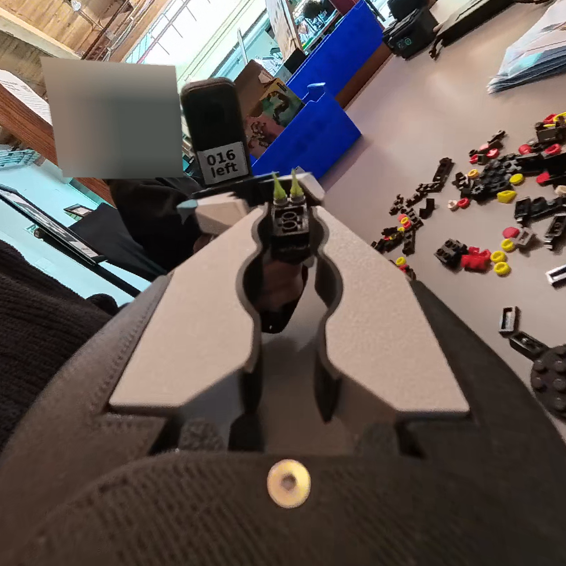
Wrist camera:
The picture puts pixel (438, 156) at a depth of 333 mm.
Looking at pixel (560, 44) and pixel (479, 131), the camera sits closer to pixel (560, 44).
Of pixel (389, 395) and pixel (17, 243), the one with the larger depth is pixel (17, 243).
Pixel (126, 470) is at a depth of 56 mm.
